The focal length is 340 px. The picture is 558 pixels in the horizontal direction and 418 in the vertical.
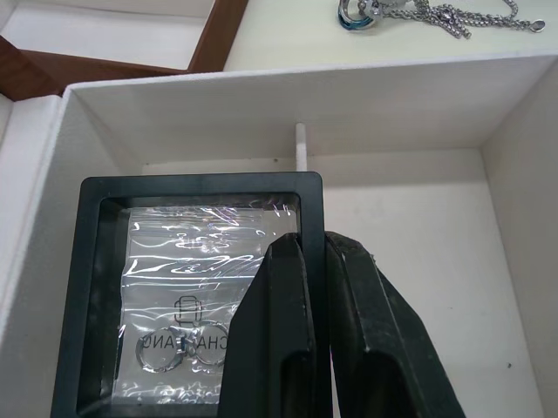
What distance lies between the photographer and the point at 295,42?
19.1 centimetres

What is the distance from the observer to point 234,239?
0.325 feet

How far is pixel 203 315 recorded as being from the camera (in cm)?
9.5

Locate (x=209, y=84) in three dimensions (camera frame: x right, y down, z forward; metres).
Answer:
(-0.023, -0.041, 0.113)

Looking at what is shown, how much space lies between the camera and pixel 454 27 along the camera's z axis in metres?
0.183

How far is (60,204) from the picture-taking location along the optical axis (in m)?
0.109

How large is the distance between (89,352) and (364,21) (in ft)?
0.631

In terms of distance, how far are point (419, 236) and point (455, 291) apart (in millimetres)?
24

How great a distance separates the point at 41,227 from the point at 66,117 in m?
0.038

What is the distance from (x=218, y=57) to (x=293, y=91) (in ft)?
0.243

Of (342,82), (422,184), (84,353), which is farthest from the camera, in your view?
(422,184)

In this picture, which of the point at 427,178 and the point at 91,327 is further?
the point at 427,178

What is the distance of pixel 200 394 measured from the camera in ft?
0.296

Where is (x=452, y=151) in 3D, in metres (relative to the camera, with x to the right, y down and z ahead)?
(0.075, -0.024, 0.148)

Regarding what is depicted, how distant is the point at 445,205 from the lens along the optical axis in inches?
5.60

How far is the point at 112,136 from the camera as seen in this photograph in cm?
13.1

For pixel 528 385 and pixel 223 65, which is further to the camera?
pixel 223 65

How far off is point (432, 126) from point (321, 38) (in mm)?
94

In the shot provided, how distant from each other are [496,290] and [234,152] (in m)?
0.117

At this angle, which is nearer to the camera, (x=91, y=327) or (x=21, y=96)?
(x=91, y=327)

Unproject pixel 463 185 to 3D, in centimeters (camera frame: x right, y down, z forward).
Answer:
(7.8, -0.9, 14.4)

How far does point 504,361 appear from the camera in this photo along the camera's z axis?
4.78 inches

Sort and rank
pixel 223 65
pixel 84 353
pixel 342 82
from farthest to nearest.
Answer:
pixel 223 65, pixel 342 82, pixel 84 353
